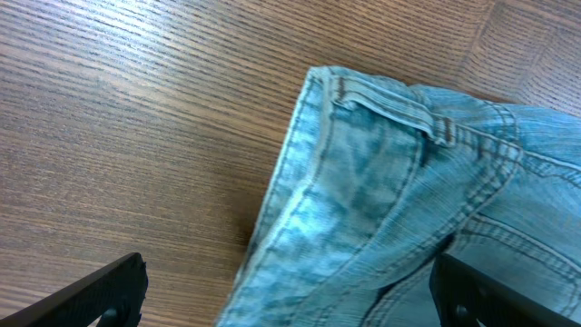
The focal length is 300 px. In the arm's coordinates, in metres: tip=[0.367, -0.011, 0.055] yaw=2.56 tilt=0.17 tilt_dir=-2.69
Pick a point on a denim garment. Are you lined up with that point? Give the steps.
Denim garment: at (424, 172)
Spot straight below the gripper: (283, 222)
Gap right in the picture: about 0.062 m
Gap up in the picture: about 0.018 m
Picture right, in the arm's axes = (cos(yaw), sin(yaw)) = (cos(2.56), sin(2.56)) = (-0.836, 0.549)
Picture up, in the arm's axes = (-sin(yaw), cos(yaw)) = (-0.549, -0.836)
Move = gap right * picture right + gap up * picture up = 0.062 * (-0.836, 0.549) + 0.018 * (-0.549, -0.836) = (-0.062, 0.019) m
New position = tip + move = (0.367, -0.011) + (-0.062, 0.019) = (0.305, 0.008) m
Distance to move = sqrt((-0.062)^2 + 0.019^2) = 0.065 m
Lined up (within 0.02 m)? 0.065 >= 0.02, so no
